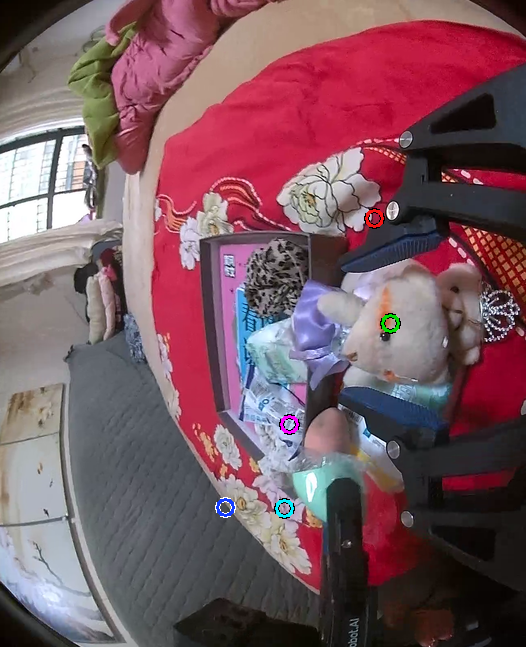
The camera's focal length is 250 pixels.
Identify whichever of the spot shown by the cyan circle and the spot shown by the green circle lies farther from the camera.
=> The spot shown by the cyan circle.
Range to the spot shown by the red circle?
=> 15.3 cm.
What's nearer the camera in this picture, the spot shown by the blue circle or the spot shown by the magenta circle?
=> The spot shown by the magenta circle.
